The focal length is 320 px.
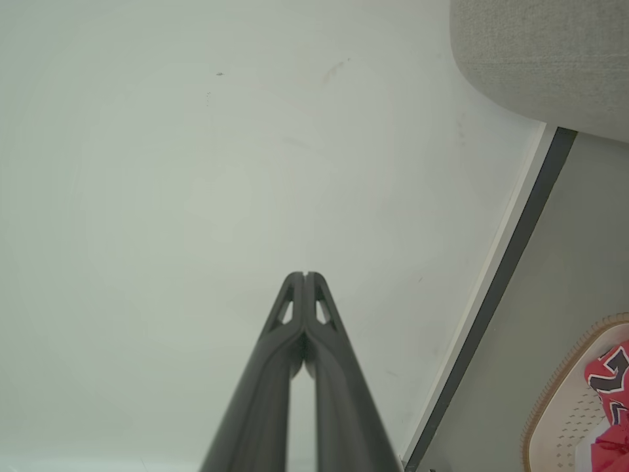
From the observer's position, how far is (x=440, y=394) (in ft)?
2.628

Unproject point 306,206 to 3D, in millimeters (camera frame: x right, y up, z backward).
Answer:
(-16, 52, -571)

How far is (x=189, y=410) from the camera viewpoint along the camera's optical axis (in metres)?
0.768

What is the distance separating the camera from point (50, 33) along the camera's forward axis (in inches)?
17.05

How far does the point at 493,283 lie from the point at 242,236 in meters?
0.525

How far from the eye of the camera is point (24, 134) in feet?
1.584

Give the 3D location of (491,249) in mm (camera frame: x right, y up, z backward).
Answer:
(355, -27, -640)

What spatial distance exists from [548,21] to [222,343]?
27.82 inches

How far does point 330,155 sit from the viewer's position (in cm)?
53.7

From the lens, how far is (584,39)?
0.626ft

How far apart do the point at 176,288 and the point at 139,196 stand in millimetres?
190

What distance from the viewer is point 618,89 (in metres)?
0.188

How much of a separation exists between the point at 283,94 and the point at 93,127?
0.298 metres

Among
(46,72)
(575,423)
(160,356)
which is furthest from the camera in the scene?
(160,356)

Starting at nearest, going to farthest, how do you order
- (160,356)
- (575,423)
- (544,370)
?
(575,423) < (544,370) < (160,356)

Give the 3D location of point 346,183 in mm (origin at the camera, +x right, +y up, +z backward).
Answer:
(54, 90, -560)

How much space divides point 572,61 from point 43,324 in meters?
0.900

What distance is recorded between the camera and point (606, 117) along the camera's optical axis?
223 mm

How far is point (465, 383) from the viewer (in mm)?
777

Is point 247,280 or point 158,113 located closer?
point 158,113

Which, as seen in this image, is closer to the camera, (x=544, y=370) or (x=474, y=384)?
(x=544, y=370)

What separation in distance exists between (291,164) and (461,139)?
0.287 meters

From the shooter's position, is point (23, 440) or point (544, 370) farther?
point (23, 440)
